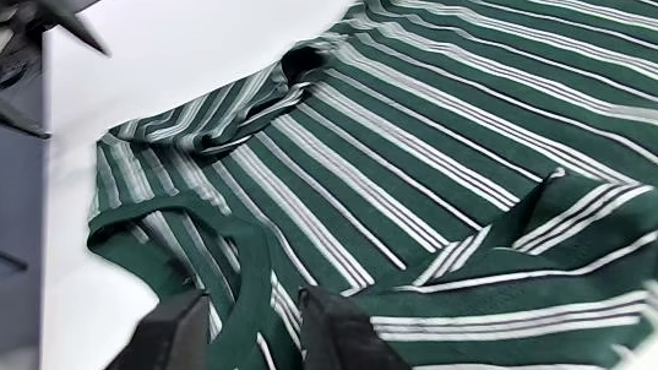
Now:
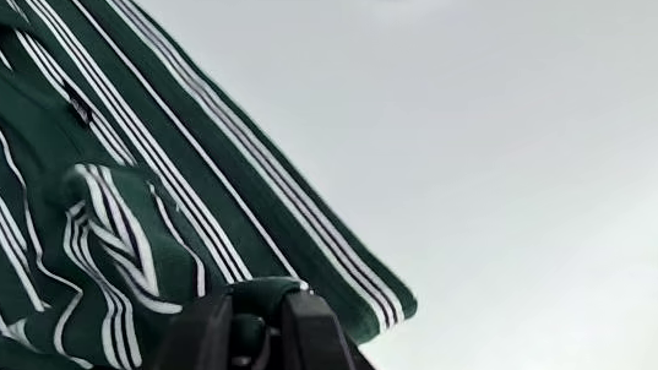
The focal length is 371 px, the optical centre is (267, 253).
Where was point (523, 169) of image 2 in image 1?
out of view
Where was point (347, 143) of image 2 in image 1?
out of view
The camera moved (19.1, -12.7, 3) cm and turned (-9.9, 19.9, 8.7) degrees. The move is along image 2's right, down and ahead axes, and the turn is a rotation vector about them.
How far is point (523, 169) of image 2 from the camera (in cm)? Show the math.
In image 1: out of view, so can't triangulate
Estimated depth ≈ 16.5 cm
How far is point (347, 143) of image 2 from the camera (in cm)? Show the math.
In image 1: out of view, so can't triangulate
Estimated depth ≈ 17.8 cm
